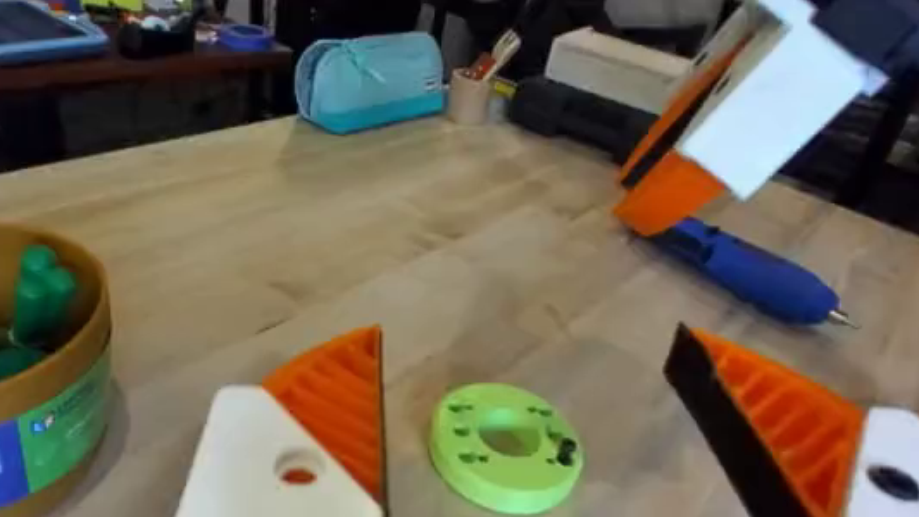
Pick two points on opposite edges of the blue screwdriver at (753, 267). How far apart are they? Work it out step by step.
Real size ≈ 4.9 cm
Endpoints: (738, 298), (762, 249)
Size in pixels = √((762 - 738)² + (298 - 249)²) = 55 px
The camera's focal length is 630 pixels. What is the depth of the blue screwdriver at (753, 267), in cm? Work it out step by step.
Distance = focal length × real size / size in pixels = 630 × 4.9 / 55 = 56.1 cm
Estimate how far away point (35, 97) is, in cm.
117.3
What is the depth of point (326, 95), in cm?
73.8
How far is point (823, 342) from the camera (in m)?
0.54
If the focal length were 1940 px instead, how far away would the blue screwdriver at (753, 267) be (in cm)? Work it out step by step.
Distance = focal length × real size / size in pixels = 1940 × 4.9 / 55 = 172.8 cm
